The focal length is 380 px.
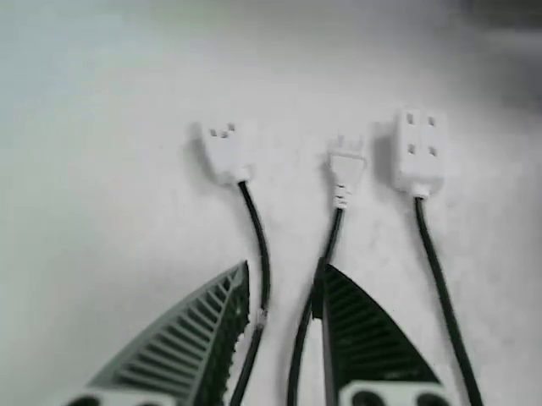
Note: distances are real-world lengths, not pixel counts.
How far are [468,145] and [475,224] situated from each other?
1.91 inches

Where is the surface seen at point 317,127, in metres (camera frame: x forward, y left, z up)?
(0.230, -0.032, 0.043)

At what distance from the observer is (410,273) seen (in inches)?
7.45

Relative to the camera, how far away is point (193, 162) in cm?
22.4

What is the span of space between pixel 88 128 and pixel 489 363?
0.815 ft

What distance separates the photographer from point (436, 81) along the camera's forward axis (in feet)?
0.790

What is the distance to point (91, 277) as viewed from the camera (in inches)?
7.68

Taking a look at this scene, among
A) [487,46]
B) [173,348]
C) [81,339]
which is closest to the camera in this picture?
[173,348]

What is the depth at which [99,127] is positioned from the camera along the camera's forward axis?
0.781ft

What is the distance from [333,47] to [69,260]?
20.7 cm

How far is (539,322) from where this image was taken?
177 mm

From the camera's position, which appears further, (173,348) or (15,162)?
(15,162)

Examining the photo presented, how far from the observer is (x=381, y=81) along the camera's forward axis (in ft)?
0.798

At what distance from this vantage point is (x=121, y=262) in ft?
0.649

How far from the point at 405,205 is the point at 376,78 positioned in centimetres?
9.0

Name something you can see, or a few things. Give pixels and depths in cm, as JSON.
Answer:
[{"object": "larger socket", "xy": [419, 150], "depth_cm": 20.3}, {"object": "smaller socket", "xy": [222, 145], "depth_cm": 20.8}, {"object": "two-prong plug", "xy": [345, 162], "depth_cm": 21.5}]

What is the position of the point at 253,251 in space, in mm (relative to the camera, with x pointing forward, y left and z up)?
(197, 5, -27)

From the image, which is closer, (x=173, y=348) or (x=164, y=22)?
(x=173, y=348)
